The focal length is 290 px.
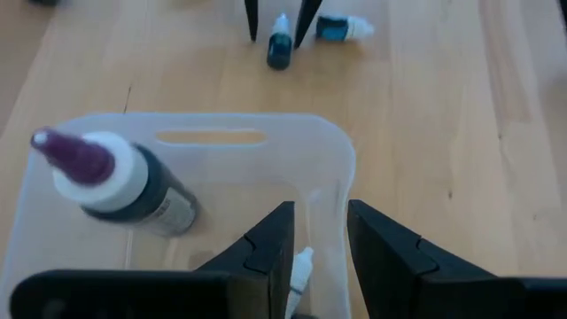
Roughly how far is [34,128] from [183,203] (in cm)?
13.7

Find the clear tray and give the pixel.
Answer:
(341,159)

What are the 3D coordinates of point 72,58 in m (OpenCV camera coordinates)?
(-0.165, -0.080, 0.219)

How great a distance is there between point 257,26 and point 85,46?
0.138 meters

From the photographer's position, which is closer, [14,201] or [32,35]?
[14,201]

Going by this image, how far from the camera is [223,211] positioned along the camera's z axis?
0.199 metres

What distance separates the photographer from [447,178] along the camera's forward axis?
0.743 ft

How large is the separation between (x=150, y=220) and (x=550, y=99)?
0.343 meters

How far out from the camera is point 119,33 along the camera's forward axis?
9.08 inches

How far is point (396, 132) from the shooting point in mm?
233

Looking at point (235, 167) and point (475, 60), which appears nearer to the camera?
point (235, 167)

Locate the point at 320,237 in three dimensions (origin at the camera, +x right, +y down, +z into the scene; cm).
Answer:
(2.4, 5.2, 20.1)

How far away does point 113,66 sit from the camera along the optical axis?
22.1 cm

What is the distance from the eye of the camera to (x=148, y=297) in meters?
0.036

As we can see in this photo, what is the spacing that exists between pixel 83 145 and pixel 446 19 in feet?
1.045

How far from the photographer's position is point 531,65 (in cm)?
27.1

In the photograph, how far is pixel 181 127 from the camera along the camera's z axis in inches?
8.40

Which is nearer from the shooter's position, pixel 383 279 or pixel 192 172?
pixel 383 279

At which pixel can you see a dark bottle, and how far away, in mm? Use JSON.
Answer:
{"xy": [120, 181], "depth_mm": 102}
